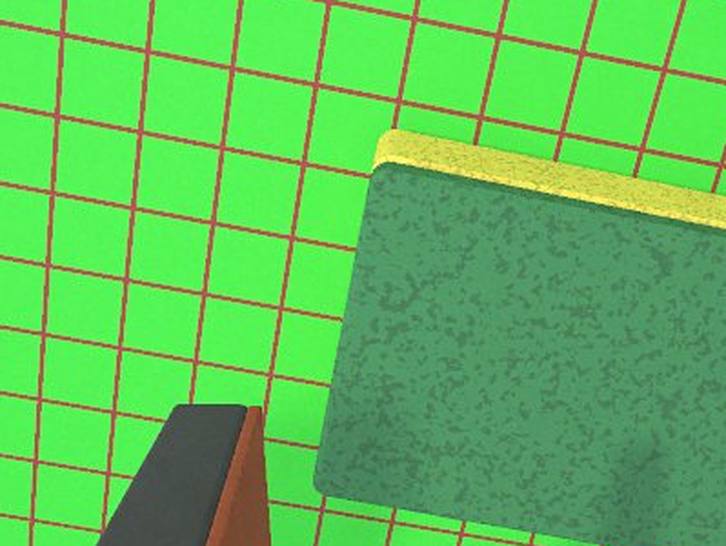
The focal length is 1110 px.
Report the depth value at the sponge at (614, 357). Use millimeters. No need to be exact. Answer in a sentence. Answer: Its depth is about 174 millimetres.
What's the length of the vector from the spot at (495, 503) to the spot at (221, 312) in millimeters? No need to be exact. Tell me briefly. Answer: approx 60 millimetres
If I'm looking through this camera, how far away is the spot at (495, 503) in millimeters? No need to be exact. Tell me briefly. Answer: Approximately 187 millimetres.
Please tell me the depth of the spot at (584, 6) as seen from the camera. Use millimeters. No need to be exact. Answer in a sentence. Answer: That's 176 millimetres.
What's the distance to the spot at (221, 312) from the camera position in millimeters? No need to be exact. Answer in a sentence. Answer: It's about 203 millimetres away.
how far away is the spot at (22, 44) from the sponge at (614, 357)
Use millimeters. No need to be exact. Tell me briefly. Answer: Best guess: 108 millimetres.
